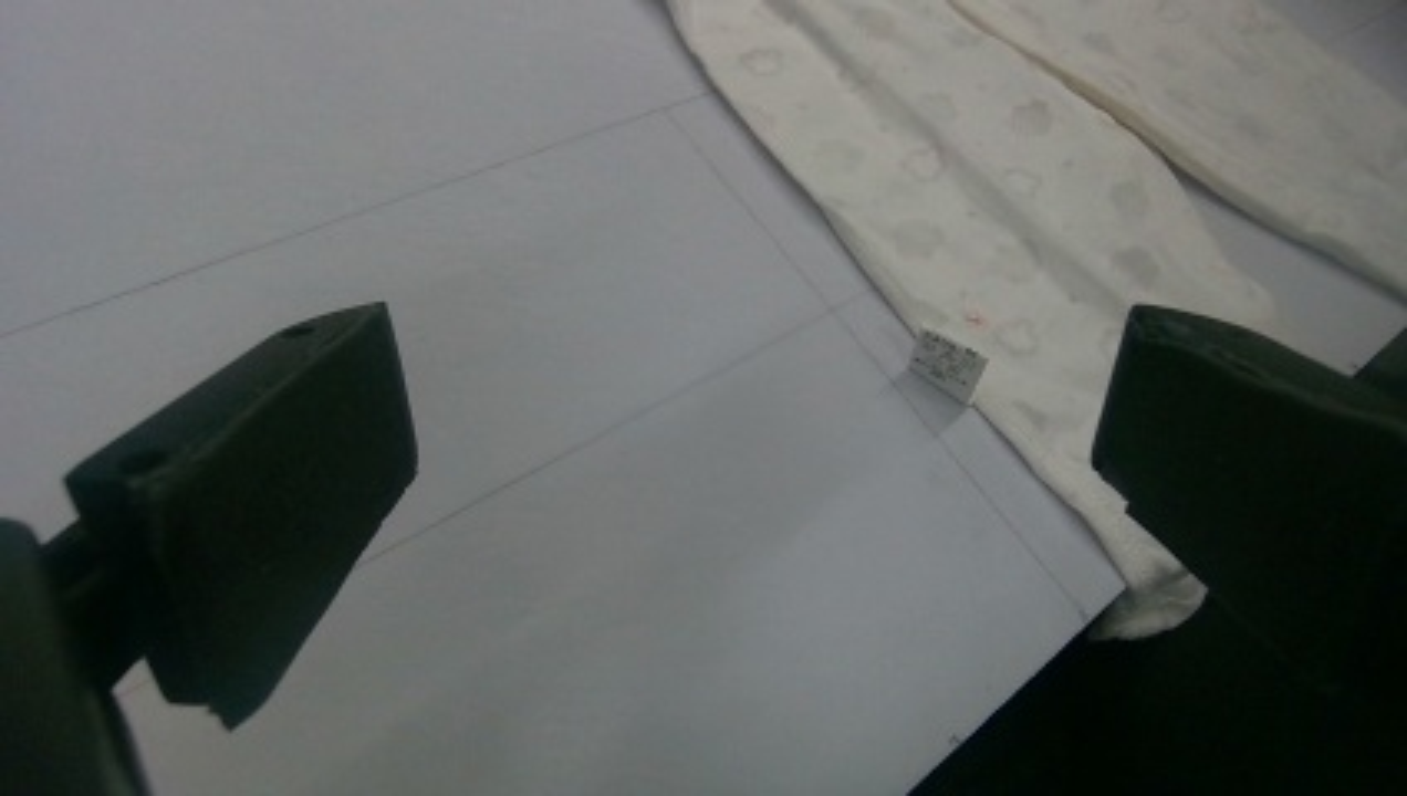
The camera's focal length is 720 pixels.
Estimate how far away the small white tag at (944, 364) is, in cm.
19.7
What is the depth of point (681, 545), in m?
0.17
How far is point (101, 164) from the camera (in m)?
0.20
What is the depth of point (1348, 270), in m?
0.26
